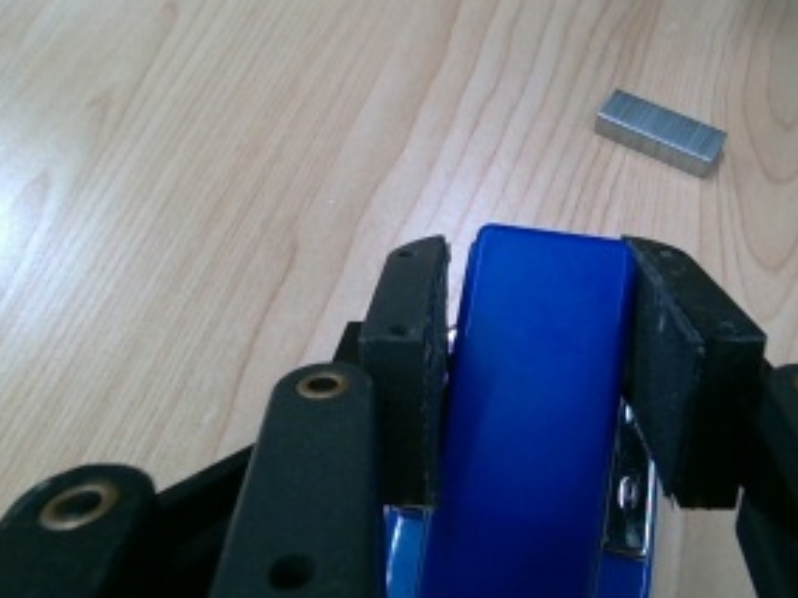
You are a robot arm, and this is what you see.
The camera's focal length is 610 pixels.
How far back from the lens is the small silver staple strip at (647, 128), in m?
0.178 m or so.

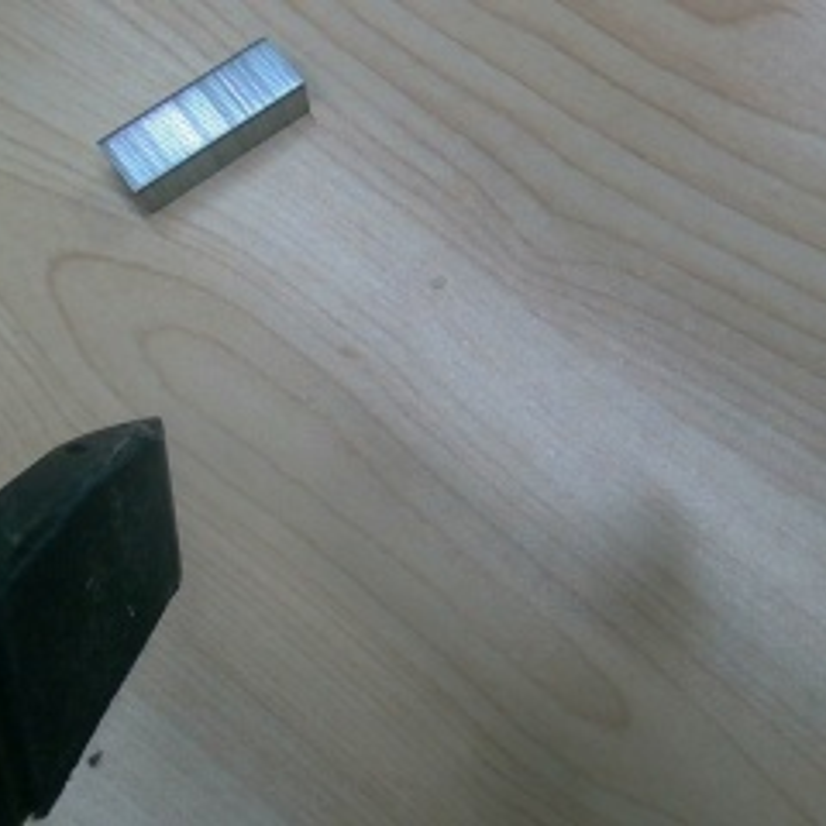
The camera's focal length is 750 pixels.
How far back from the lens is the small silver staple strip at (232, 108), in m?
0.132 m or so.

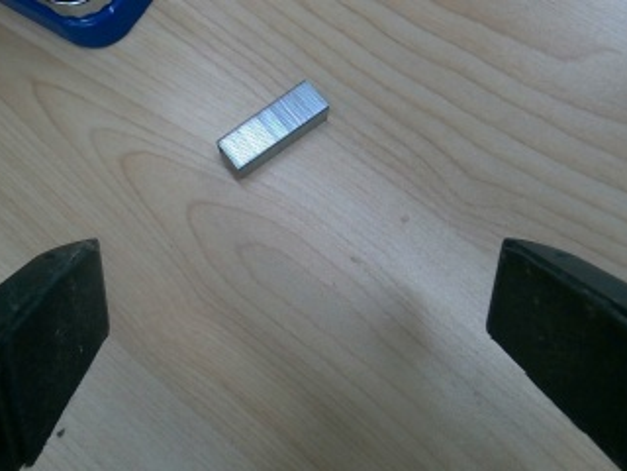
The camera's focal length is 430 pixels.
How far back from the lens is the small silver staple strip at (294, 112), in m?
0.135 m or so.

